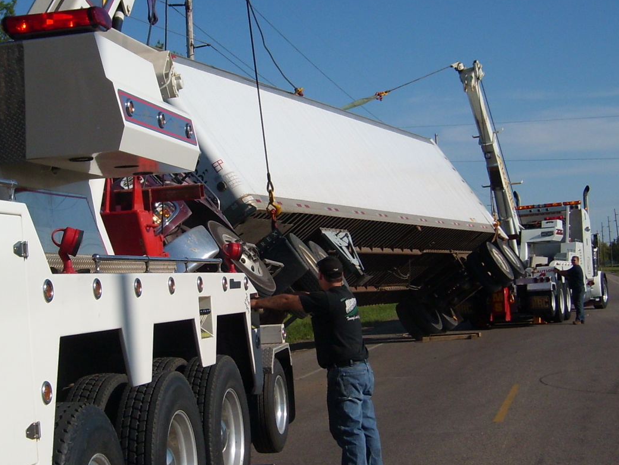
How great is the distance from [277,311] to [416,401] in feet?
14.9

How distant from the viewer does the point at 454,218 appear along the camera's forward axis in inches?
758

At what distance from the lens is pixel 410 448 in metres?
8.88

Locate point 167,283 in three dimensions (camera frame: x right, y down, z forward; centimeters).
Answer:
(-85, 31, 567)

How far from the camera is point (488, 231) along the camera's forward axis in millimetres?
21343

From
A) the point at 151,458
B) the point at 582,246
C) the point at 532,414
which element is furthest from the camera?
the point at 582,246

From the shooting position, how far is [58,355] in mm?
4408

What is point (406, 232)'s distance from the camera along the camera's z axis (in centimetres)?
1730

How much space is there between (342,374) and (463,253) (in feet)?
49.7

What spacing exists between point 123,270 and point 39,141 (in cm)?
101

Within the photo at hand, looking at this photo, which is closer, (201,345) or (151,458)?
(151,458)

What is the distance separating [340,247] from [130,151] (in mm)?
8485

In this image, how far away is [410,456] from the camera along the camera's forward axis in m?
8.49

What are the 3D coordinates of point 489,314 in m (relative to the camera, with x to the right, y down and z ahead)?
(4.71, 2.14, 25.00)

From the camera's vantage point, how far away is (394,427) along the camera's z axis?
10095 mm

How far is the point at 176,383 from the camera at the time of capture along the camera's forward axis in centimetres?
569

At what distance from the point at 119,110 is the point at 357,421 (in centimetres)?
299

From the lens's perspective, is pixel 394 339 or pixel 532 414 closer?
pixel 532 414

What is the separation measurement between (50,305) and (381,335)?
2151 centimetres

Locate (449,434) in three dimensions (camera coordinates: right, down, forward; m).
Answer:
(1.38, 1.99, 9.42)

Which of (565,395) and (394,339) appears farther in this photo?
(394,339)

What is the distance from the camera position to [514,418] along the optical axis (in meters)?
10.2

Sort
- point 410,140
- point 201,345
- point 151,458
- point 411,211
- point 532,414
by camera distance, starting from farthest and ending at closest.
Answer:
point 410,140, point 411,211, point 532,414, point 201,345, point 151,458
